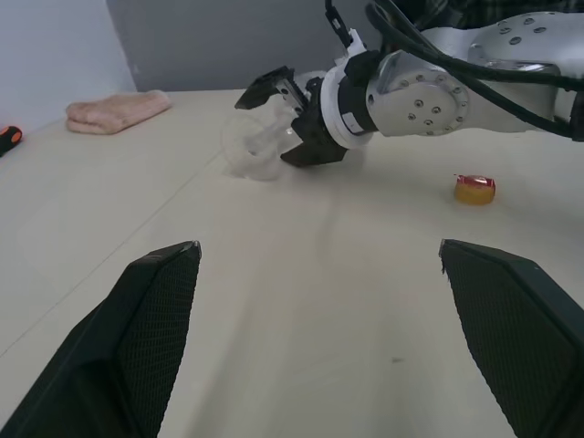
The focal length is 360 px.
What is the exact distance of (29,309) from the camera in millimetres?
266

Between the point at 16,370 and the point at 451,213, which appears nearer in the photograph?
the point at 16,370

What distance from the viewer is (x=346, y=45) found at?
30.8 cm

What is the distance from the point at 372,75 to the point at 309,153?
0.351ft

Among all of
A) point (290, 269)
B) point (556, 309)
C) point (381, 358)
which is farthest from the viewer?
point (290, 269)

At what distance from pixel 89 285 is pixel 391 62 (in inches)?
11.07

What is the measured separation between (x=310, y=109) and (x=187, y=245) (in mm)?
249

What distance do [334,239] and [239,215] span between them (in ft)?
0.32

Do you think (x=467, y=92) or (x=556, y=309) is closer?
(x=556, y=309)

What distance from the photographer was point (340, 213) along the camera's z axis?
1.015 feet

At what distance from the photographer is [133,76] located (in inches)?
33.33

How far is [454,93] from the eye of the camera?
0.23m

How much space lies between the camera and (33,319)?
10.10 inches

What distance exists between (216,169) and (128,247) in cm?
14.7

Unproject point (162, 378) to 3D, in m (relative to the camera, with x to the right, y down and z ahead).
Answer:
(-0.026, 0.033, 0.074)

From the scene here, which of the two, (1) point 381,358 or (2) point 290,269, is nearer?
(1) point 381,358

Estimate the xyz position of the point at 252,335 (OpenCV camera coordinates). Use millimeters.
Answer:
(-24, 70, 219)

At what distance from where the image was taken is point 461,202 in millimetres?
299

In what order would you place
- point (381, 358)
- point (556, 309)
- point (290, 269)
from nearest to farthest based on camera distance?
point (556, 309), point (381, 358), point (290, 269)

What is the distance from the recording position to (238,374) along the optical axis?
0.20 meters

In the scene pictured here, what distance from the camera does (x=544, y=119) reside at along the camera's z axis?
21.2 cm

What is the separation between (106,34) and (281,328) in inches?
33.74

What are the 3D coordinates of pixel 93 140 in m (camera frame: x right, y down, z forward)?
(-0.321, -0.129, 0.582)
